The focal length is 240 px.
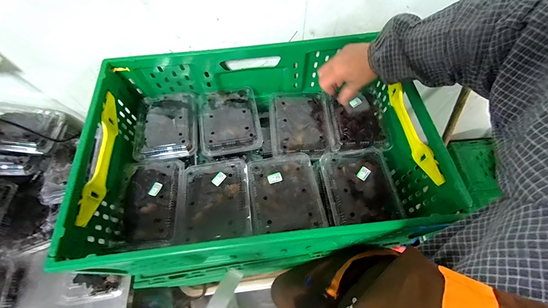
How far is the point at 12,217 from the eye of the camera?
603 mm

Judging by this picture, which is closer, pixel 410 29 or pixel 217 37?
pixel 410 29

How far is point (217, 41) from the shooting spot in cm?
50.8

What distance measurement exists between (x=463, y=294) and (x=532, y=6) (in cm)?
31.3

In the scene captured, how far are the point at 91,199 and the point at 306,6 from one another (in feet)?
1.709

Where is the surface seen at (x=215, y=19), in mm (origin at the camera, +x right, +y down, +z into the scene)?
(-113, -261, 473)

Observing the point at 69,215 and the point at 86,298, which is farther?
the point at 86,298

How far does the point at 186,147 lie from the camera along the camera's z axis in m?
0.526

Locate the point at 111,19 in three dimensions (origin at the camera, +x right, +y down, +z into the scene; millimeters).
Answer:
(-307, -254, 461)

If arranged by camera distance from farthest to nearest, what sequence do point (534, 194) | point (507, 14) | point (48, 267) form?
1. point (48, 267)
2. point (507, 14)
3. point (534, 194)

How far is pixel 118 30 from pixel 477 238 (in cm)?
64.5

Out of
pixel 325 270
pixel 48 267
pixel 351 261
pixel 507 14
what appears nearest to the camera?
pixel 507 14

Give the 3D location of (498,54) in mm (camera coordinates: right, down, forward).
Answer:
(273, -121, 298)

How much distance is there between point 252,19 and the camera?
0.485 metres

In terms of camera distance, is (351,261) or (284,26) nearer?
(351,261)

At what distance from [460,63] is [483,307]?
12.10 inches

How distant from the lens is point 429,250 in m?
0.286

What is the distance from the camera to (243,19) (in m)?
0.482

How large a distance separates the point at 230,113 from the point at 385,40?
33.7cm

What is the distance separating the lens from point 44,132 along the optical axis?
64.4 cm

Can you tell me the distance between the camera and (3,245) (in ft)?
2.009

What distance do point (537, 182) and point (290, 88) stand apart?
49.9cm

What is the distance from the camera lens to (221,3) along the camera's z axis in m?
0.452
